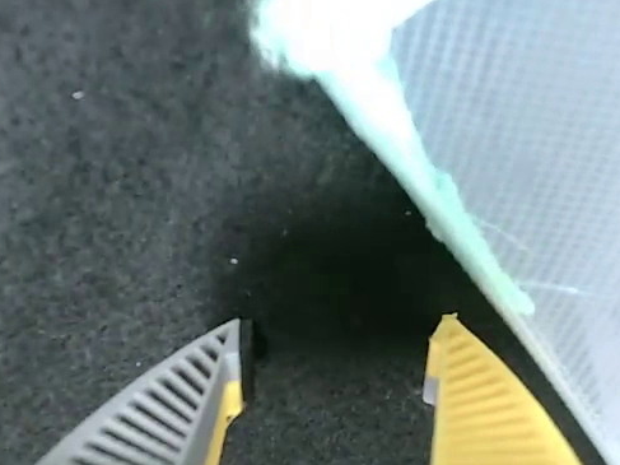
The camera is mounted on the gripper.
How much distance separates the camera from the point at (10,65)? A rough figure will do.
Answer:
86 millimeters
Find the distance between the point at (316,122) and the camera. A rough figure will do.
Answer:
93 millimeters
I'm checking: the point at (320,219) further than 80 millimeters from the camera?
Answer:
yes
Estimate how far from the lens the point at (502,294) is. A rough figure will do.
Answer:
110 millimeters
how far the point at (316,122) from the point at (10,65)
A rough figure will do.
Answer:
47 millimeters
What's the camera depth reading for the point at (214,227)? A rough figure will do.
Answer:
100 millimeters
